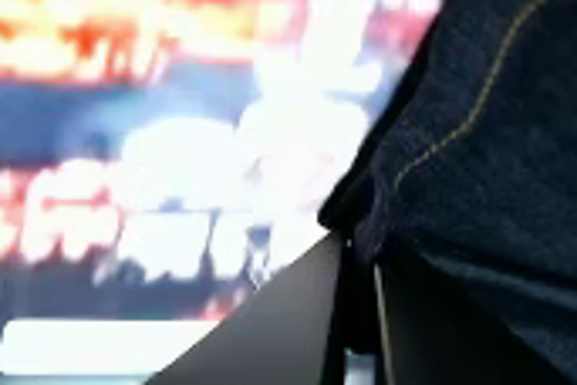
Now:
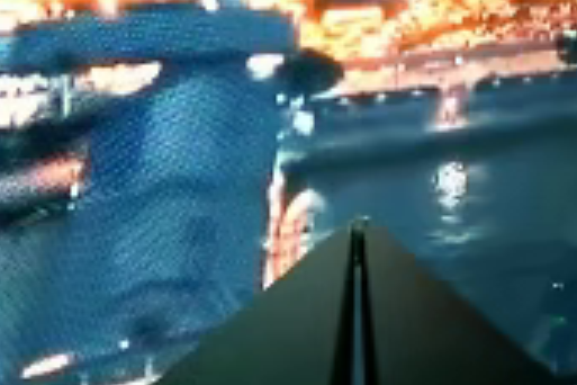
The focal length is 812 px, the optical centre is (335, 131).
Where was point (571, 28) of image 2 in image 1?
out of view
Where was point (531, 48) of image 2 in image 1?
out of view
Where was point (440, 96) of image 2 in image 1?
out of view
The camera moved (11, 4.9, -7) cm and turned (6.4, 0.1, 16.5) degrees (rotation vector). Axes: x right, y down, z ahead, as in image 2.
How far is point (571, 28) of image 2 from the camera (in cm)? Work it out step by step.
Same point in image 1: out of view, so can't triangulate
Estimated depth ≈ 30.0 cm
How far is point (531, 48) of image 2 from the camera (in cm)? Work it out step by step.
Same point in image 1: out of view, so can't triangulate
Estimated depth ≈ 29.3 cm
